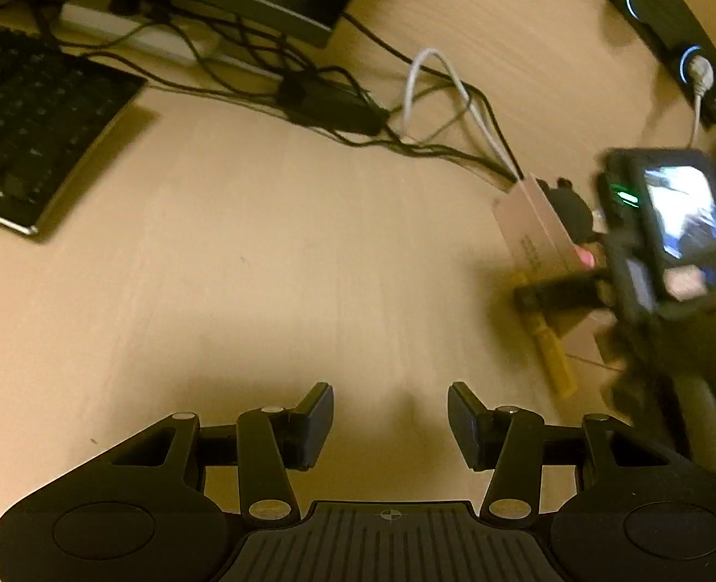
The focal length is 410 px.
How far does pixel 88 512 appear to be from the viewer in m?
0.053

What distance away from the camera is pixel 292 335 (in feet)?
0.705

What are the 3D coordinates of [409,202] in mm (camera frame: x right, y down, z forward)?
(46, -81, 368)

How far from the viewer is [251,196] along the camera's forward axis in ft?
0.879

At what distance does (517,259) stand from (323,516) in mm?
381

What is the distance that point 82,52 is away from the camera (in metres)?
0.271

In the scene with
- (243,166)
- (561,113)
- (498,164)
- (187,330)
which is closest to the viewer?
(187,330)

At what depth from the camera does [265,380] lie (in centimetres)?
19.1

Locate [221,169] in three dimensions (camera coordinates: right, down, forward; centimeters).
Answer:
(-9.7, -8.5, 27.0)

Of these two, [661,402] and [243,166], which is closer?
[661,402]

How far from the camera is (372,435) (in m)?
0.199

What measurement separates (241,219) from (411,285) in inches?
4.99

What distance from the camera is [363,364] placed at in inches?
8.92

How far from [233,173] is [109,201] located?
9.4 cm

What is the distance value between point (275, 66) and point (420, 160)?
0.193m

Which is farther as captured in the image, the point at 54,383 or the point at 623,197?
the point at 623,197

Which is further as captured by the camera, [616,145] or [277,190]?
[616,145]

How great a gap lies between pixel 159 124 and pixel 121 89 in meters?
0.055

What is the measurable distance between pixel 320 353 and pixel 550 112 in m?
0.424

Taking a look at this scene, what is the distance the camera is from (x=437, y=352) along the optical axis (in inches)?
10.31

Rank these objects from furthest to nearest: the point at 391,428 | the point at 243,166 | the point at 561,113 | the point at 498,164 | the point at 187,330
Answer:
1. the point at 498,164
2. the point at 561,113
3. the point at 243,166
4. the point at 391,428
5. the point at 187,330

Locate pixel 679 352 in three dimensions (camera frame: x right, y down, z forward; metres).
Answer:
(0.162, 0.031, 0.159)

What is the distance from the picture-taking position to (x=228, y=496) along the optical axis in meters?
0.140
